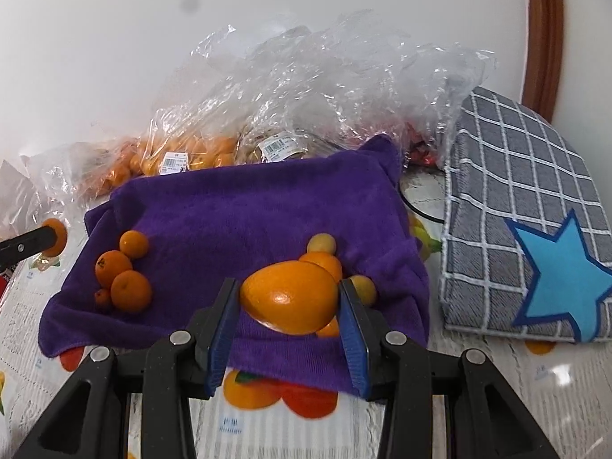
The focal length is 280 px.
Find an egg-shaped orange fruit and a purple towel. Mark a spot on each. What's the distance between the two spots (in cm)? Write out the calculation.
Egg-shaped orange fruit: pixel (289, 297), depth ≈ 10.4 cm
Purple towel: pixel (237, 207), depth ≈ 31.4 cm
Offset across the image ≈ 7.1 cm
Depth offset = 31.4 - 10.4 = 21.0 cm
Straight-line distance = sqrt(offset across the image^2 + depth offset^2) = sqrt(7.1^2 + 21.0^2) = 22.2 cm
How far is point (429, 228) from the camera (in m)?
0.255
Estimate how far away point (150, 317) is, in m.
0.219
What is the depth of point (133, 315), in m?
0.221
